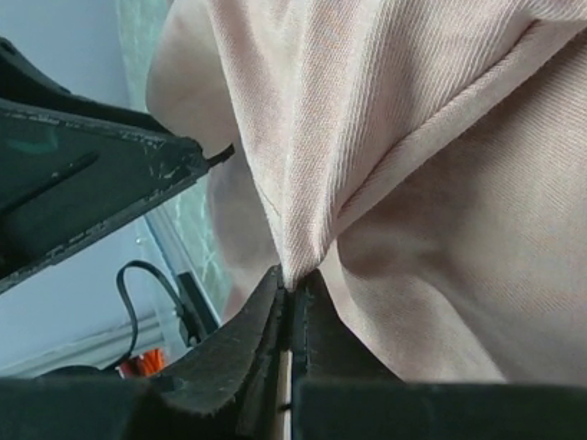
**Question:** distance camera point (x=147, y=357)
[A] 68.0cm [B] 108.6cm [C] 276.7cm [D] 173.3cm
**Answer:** [A]

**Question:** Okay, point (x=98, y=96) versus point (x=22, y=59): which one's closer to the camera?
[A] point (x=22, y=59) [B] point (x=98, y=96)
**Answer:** [A]

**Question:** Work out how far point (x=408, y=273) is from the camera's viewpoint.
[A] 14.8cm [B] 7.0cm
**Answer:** [A]

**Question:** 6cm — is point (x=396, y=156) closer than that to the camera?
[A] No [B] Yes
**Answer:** [A]

